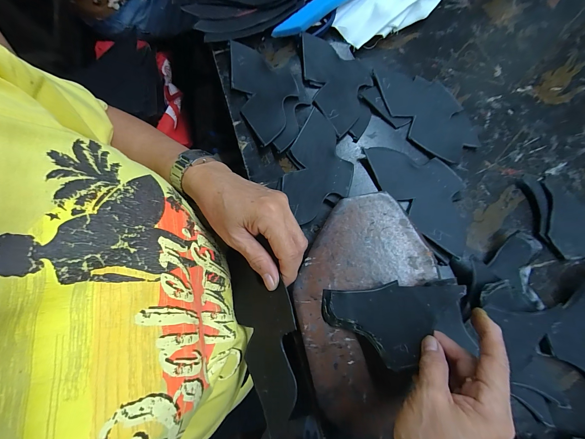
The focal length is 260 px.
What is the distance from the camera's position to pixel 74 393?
0.140 m

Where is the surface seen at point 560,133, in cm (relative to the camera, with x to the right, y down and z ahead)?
(38.2, -12.3, 36.7)

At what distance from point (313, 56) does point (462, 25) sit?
248 millimetres

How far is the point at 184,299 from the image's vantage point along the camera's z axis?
0.700ft

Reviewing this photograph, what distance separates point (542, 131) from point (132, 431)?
1.841 ft

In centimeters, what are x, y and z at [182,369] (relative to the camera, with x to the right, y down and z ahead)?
(-8.2, 11.1, 19.2)

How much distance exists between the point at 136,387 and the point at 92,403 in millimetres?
24

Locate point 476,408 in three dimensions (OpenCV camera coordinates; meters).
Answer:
(0.135, 0.138, 0.188)

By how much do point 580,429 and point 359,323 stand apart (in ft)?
0.891

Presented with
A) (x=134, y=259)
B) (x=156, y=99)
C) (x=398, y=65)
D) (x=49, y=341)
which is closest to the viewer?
(x=49, y=341)

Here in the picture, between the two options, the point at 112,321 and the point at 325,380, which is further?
the point at 325,380

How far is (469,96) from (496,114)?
0.153 ft

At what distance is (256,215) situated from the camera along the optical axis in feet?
0.750

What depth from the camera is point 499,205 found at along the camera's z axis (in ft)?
1.137

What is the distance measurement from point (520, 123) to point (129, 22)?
82.8cm

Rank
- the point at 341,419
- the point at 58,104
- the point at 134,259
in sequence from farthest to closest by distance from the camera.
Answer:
the point at 341,419 → the point at 58,104 → the point at 134,259

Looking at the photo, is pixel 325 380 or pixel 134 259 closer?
pixel 134 259

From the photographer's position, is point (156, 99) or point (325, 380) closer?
point (325, 380)

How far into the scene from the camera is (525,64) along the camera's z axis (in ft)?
1.292

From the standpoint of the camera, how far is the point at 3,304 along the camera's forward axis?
0.124 meters

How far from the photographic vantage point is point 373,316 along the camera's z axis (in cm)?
28.4

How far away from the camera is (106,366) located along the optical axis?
0.156 metres

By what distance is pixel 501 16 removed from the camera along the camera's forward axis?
1.350 feet
